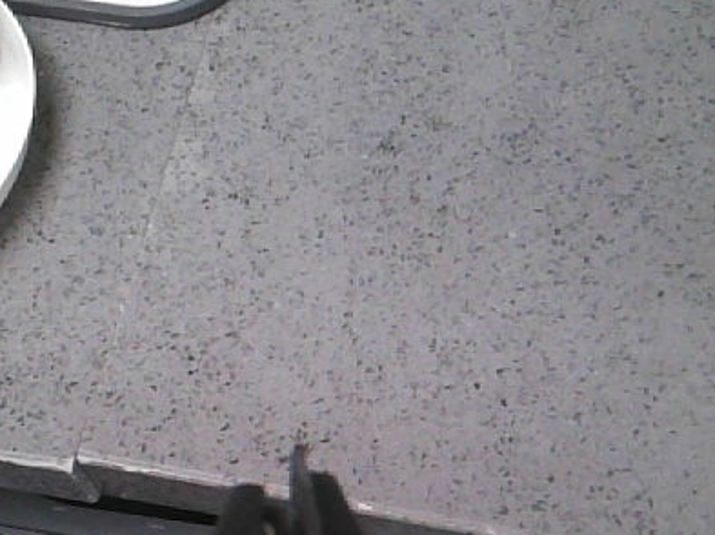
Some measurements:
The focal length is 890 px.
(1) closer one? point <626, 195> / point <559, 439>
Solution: point <559, 439>
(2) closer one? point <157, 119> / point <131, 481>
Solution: point <131, 481>
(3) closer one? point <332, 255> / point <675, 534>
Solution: point <675, 534>
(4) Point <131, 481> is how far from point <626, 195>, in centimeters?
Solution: 20.8
